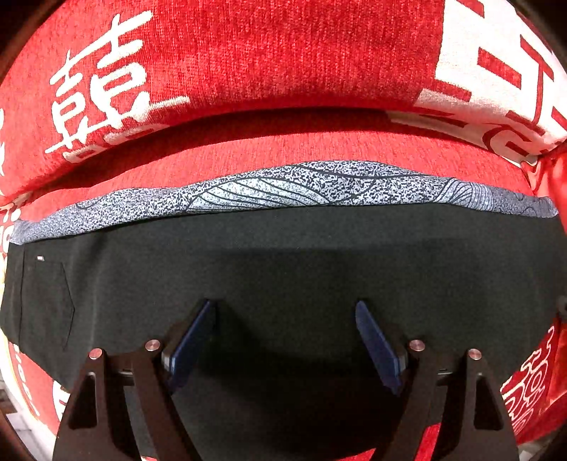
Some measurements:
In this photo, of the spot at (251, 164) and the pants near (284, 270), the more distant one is the spot at (251, 164).
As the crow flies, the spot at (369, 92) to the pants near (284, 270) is 0.145 metres.
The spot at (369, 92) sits 0.130 metres from the camera.
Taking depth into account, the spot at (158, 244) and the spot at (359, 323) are 0.136 metres apart.
